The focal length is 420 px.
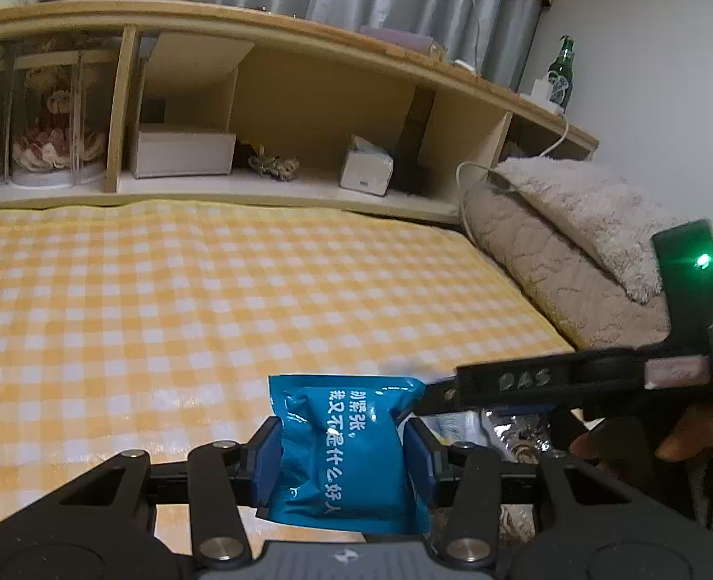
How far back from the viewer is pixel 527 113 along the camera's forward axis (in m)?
0.775

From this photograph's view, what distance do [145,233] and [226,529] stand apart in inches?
20.15

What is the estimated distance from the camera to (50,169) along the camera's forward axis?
0.512 metres

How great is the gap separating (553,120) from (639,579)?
96.6 cm

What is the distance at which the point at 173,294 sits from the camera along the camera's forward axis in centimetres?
41.6

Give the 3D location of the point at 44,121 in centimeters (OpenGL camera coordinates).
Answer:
(-50.6, 29.4, -50.3)

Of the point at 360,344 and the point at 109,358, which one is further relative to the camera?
the point at 360,344

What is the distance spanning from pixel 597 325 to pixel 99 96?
2.745 feet

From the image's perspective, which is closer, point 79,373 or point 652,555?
point 652,555

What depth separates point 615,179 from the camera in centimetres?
65.8

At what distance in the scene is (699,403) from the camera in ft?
0.382

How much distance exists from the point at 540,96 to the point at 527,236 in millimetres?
440

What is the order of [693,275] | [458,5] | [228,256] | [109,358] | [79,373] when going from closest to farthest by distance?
[693,275], [79,373], [109,358], [228,256], [458,5]

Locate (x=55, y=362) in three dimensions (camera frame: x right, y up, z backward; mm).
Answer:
(-260, -56, -288)

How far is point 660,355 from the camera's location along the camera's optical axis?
119mm

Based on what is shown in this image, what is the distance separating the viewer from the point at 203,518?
0.064 metres

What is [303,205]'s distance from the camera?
0.699 meters

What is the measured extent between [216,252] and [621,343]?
575 millimetres

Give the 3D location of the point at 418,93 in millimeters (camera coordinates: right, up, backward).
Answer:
(154, 486, -939)

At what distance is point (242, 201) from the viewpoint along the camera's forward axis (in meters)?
0.647

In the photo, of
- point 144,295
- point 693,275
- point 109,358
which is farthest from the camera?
point 144,295

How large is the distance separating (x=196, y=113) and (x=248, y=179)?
19.3 cm

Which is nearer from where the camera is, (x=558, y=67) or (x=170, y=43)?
(x=170, y=43)
